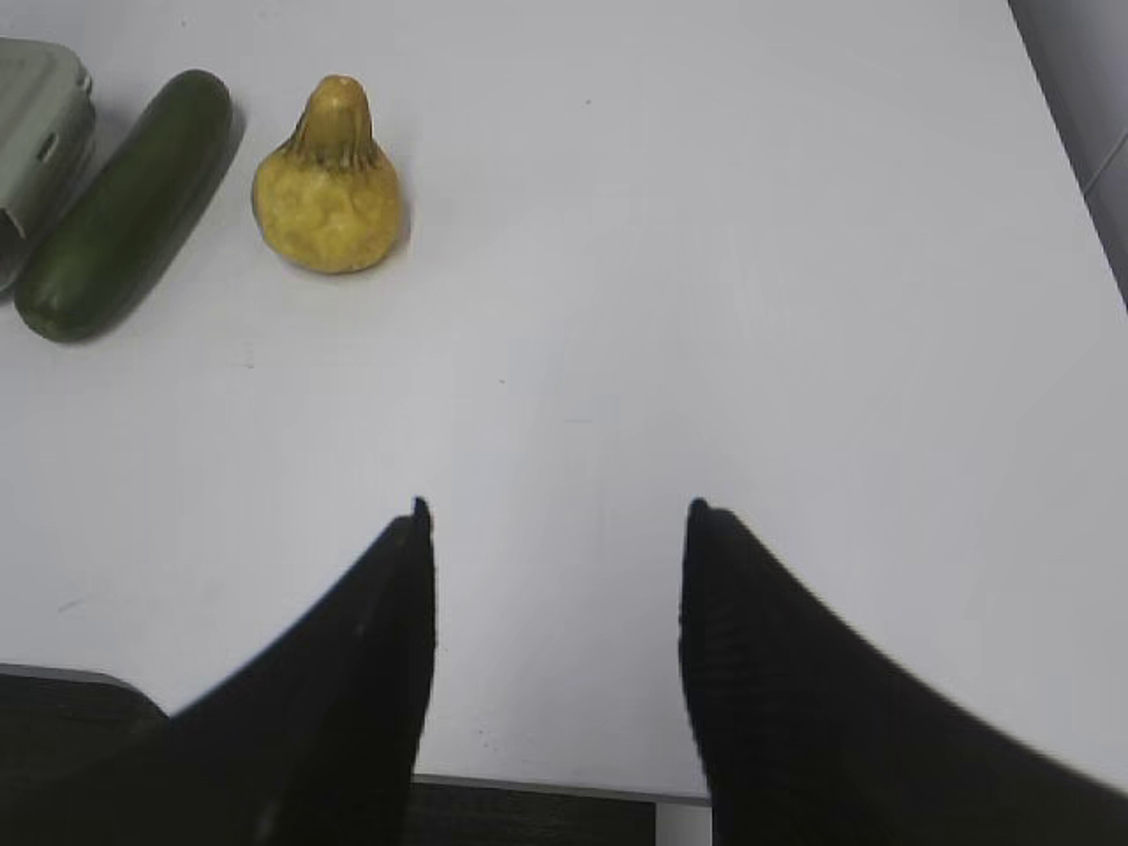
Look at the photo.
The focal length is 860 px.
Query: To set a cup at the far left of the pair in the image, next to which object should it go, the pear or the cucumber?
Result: The cucumber
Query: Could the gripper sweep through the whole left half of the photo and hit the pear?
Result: Yes
